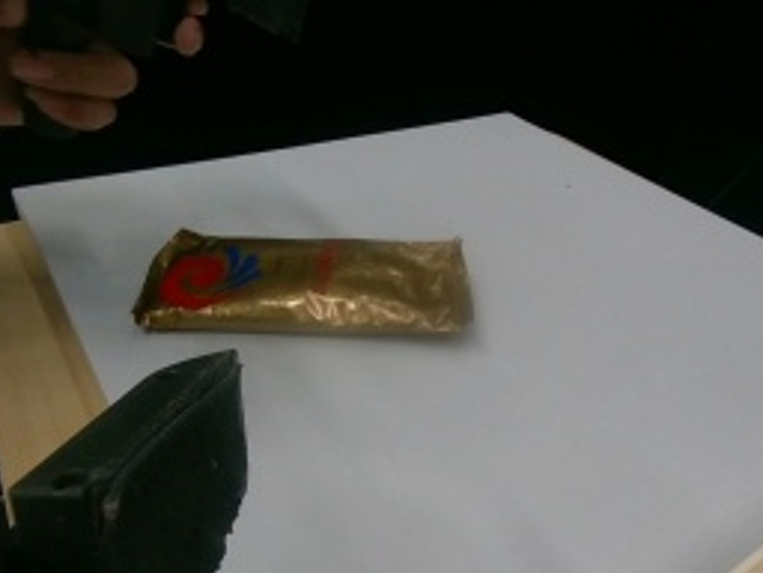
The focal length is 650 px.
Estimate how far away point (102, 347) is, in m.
0.367
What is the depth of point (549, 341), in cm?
40.1
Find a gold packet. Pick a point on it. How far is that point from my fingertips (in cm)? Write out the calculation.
Where the fingertips would meet: pixel (496, 407), depth ~ 11.2 cm
Gold packet: pixel (248, 285), depth ~ 38.7 cm
Ahead = object depth - fingertip depth = 38.7 - 11.2 = 27.5 cm
Right of the fingertips ~ -12.6 cm
Down from the fingertips ~ -5.3 cm
Straight-line distance = sqrt(ahead**2 + right**2 + down**2) = sqrt(27.5**2 + (-12.6)**2 + (-5.3)**2) = 30.7 cm
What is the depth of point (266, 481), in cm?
30.0
